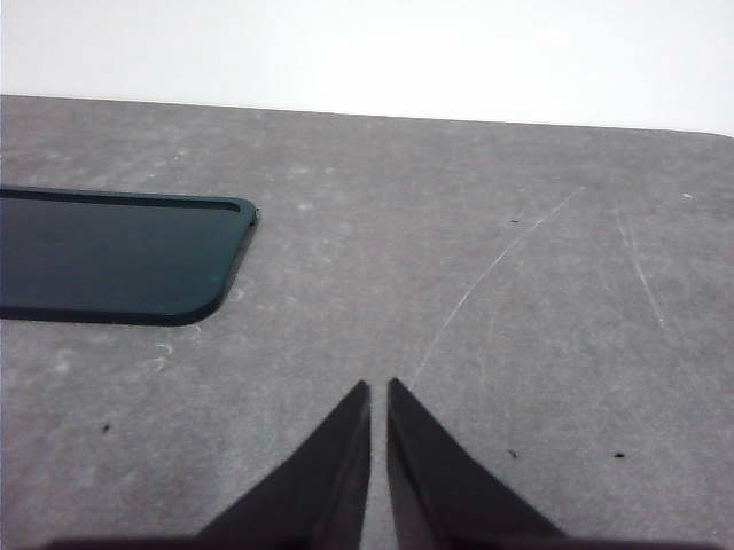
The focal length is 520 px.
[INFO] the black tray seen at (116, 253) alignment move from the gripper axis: 182 mm to the left; 47 mm down.
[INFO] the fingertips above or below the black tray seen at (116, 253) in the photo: Below.
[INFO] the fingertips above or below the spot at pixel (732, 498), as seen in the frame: Above.
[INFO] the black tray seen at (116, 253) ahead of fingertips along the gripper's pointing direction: 241 mm.
